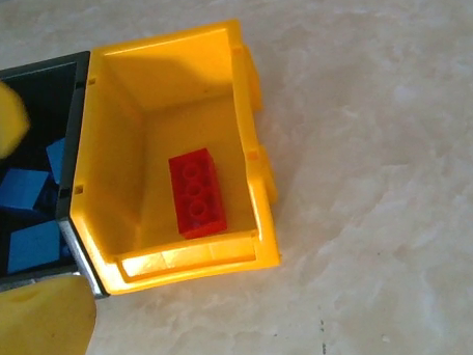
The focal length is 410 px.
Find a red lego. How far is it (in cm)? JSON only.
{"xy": [196, 192], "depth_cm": 31.4}
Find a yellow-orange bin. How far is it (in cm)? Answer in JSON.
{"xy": [171, 96], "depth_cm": 36.6}
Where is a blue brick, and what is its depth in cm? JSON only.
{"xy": [35, 244], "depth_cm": 29.4}
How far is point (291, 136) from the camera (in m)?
0.349
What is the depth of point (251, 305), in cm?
28.7
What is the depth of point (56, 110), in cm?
36.1
